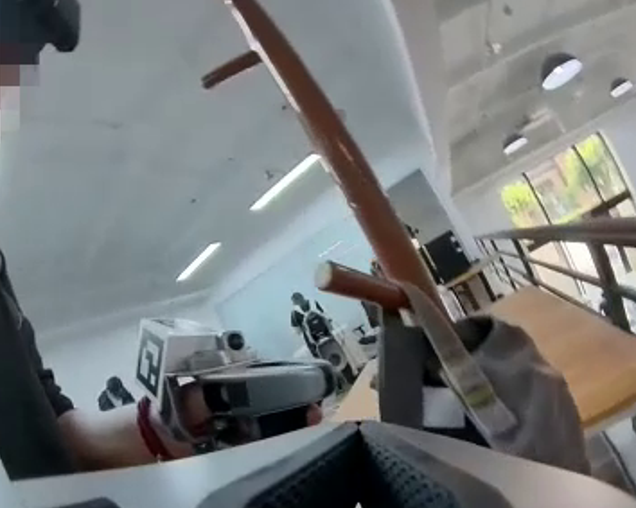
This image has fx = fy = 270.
<question>distance camera the spot at pixel (150, 358)
Give it in millimetres.</question>
<answer>About 216 mm.</answer>
<question>distance camera the spot at pixel (272, 377)
Give it in millimetres.</question>
<answer>About 172 mm.</answer>
<question>distance camera the spot at pixel (428, 166)
Give it in millimetres.</question>
<answer>About 3885 mm.</answer>
<question>distance camera the spot at pixel (153, 350)
Give it in millimetres.</question>
<answer>About 216 mm.</answer>
<question>distance camera the spot at pixel (150, 146)
Give it in millimetres.</question>
<answer>About 2433 mm.</answer>
<question>distance camera the spot at pixel (238, 399)
Give it in millimetres.</question>
<answer>About 173 mm.</answer>
<question>how far away is the spot at pixel (150, 146) from the spot at pixel (150, 358)
Give it in millimetres.</question>
<answer>About 2888 mm.</answer>
